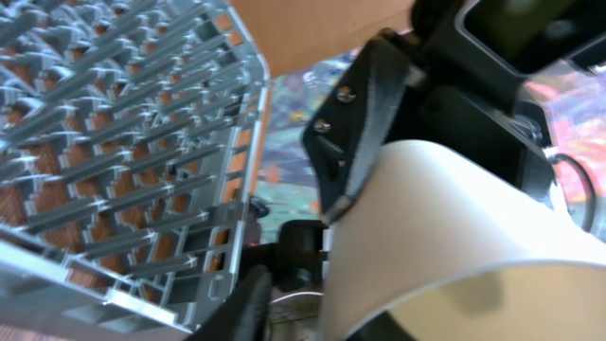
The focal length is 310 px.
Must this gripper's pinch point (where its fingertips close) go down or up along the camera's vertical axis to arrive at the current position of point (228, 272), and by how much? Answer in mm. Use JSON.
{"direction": "down", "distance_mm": 80}

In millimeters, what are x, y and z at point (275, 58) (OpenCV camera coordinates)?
(-72, -283, 767)

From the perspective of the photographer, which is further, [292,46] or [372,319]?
[292,46]

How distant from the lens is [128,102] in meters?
0.349

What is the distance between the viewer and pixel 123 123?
32.3 centimetres

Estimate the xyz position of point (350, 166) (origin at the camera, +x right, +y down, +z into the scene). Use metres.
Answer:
(0.017, -0.002, 0.111)

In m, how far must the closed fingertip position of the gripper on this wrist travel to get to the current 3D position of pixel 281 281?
0.317

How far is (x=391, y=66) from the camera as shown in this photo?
5.24 inches

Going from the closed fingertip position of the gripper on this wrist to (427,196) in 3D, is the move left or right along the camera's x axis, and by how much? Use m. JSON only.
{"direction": "right", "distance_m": 0.035}

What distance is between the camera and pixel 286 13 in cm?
69.2

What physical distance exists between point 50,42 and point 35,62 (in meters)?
0.038

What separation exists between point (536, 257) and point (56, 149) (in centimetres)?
37.2

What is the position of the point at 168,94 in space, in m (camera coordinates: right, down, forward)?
(-0.195, -0.111, 0.440)

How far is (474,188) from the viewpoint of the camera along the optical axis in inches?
3.31

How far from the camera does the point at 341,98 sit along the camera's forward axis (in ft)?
0.474

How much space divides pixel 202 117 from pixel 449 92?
43.3 cm

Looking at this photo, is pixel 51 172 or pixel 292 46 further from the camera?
pixel 292 46

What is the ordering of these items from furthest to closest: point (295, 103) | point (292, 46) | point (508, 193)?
point (295, 103), point (292, 46), point (508, 193)

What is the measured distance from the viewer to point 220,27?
0.534 m

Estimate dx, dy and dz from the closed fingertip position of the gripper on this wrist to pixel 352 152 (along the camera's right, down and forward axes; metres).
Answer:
(0.019, -0.041, 0.019)

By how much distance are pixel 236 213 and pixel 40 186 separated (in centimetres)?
19.5

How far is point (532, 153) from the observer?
0.146 m

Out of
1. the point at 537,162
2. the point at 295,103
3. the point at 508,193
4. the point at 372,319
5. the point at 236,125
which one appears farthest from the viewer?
the point at 295,103

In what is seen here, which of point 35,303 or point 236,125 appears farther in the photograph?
point 236,125

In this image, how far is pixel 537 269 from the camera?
3.57 inches

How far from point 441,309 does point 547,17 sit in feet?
0.388

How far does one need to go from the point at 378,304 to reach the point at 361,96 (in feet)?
0.287
